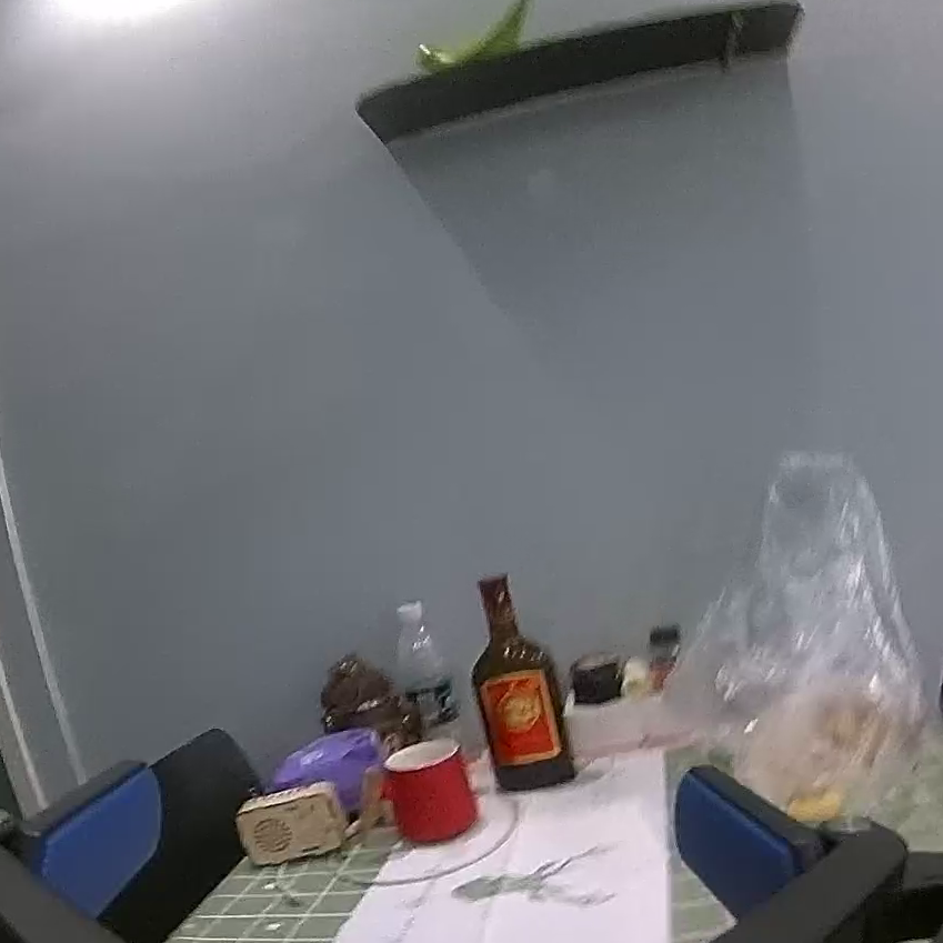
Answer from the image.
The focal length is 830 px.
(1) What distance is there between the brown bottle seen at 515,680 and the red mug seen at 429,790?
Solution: About 16.6 centimeters.
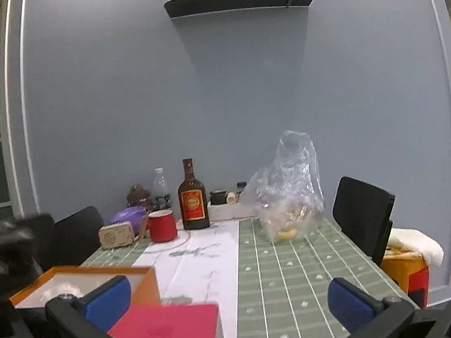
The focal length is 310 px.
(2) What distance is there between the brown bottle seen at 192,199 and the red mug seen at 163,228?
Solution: About 16.2 centimeters.
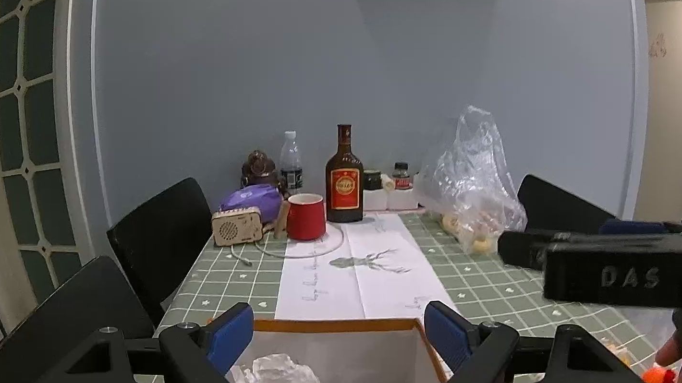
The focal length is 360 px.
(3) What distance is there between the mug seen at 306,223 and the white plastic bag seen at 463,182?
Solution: About 36.7 centimeters.
